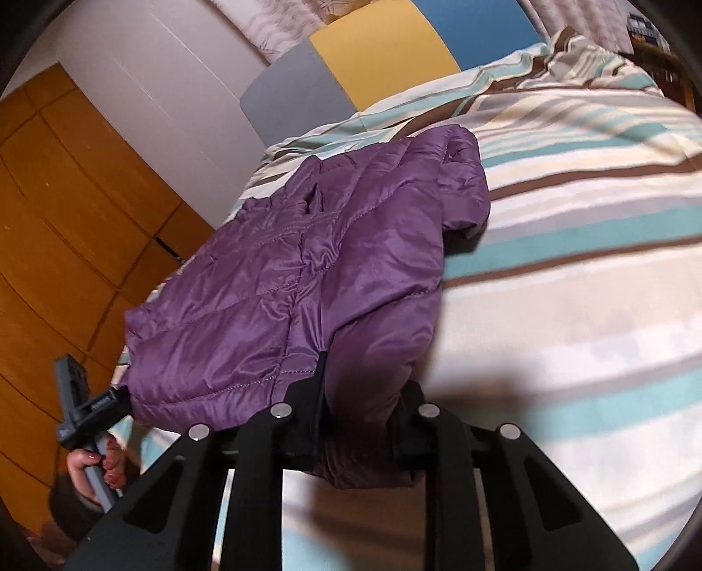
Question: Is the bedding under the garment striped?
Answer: Yes, it is striped.

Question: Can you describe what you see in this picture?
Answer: A purple quilted garment lies on striped bedding with black gripper jaws at its near edge, while a hand holding another gripper-like device is at the left near a brown panelled surface.

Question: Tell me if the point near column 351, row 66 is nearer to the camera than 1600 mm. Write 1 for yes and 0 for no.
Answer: 1

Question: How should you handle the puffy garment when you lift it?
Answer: Grip a good fold of the fabric and lift it slowly so the slippery material doesn't slide out or snag.

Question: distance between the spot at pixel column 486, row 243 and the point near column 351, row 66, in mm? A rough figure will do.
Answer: 879

